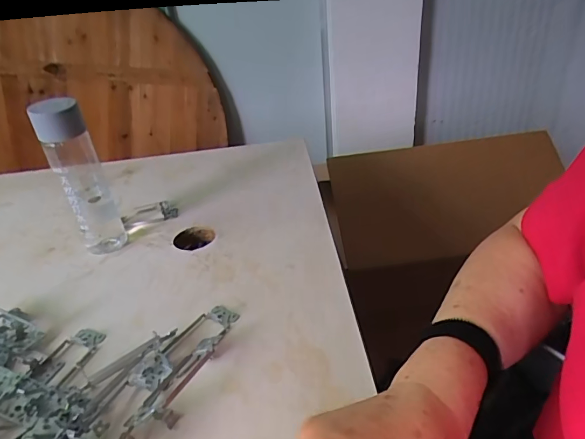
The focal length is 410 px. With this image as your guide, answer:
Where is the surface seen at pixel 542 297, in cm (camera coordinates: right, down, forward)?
(19.8, 6.2, 32.8)

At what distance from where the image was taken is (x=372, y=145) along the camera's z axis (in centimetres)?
167.3

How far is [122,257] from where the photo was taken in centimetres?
56.8

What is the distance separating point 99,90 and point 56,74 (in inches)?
5.03

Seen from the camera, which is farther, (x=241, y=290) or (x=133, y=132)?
(x=133, y=132)

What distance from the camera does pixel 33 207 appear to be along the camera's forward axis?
69.2 cm

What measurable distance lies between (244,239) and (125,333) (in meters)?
0.19

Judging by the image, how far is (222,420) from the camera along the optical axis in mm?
347

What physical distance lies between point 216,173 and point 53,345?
0.41 meters

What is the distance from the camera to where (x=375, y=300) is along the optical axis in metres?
1.02

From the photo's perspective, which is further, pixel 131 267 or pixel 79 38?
pixel 79 38

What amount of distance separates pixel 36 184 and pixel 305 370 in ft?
2.14

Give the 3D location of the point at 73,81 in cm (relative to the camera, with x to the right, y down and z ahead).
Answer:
(-69.4, -43.6, 131.3)

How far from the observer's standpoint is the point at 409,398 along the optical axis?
10.16 inches

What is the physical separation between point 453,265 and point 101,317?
801mm

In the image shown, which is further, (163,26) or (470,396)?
(163,26)

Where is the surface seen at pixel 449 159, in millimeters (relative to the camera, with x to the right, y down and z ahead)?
(405, -155, 1068)

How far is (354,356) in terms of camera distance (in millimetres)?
395

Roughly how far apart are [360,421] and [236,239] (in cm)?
36.3

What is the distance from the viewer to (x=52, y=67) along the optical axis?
123.7cm

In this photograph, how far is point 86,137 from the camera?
52.1cm

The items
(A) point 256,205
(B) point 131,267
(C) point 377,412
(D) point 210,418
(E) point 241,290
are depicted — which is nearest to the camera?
(C) point 377,412

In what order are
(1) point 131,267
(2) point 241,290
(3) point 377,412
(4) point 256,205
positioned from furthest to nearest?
(4) point 256,205
(1) point 131,267
(2) point 241,290
(3) point 377,412
